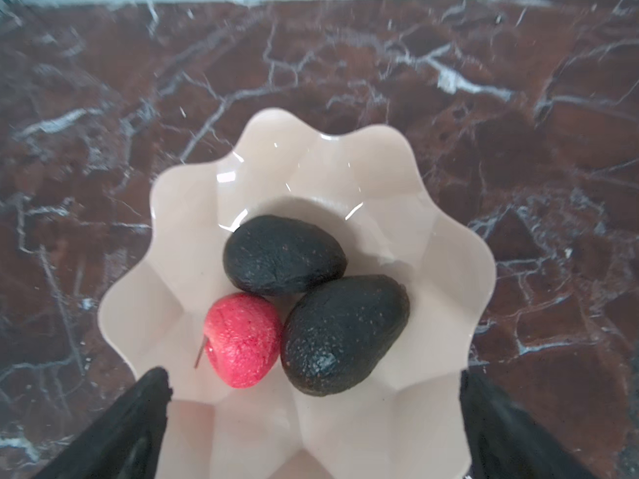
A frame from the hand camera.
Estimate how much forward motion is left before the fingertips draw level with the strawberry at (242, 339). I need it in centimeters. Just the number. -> 8.9
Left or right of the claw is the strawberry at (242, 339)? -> left
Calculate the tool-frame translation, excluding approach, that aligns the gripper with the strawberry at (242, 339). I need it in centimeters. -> left by 4.1, down by 8.5
